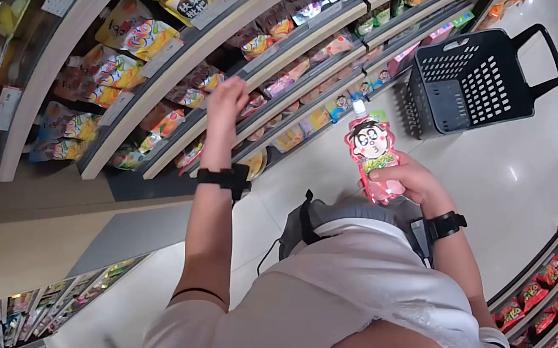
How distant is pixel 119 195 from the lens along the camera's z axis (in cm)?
69.6

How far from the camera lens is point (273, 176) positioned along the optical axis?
1.413 meters

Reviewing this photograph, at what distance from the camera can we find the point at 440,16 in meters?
0.856

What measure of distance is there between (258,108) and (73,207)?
0.638 meters

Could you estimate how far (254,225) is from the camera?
1.532 metres

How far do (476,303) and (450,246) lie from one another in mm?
110

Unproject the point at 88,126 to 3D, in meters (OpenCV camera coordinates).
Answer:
(-0.390, -0.098, 0.420)

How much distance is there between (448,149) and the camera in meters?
1.191

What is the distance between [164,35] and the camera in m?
0.363

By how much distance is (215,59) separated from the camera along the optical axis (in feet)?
2.038

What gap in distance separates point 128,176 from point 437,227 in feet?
2.585

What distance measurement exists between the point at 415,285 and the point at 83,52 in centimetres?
53.1

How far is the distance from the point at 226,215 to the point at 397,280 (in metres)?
0.298

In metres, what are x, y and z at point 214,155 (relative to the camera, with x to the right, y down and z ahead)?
(-0.109, -0.031, 0.430)

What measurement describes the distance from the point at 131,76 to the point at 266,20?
0.308 meters

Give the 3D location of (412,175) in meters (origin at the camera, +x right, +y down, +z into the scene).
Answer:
(0.212, 0.003, 0.376)

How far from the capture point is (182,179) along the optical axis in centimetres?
93.2

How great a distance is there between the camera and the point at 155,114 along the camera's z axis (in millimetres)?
570
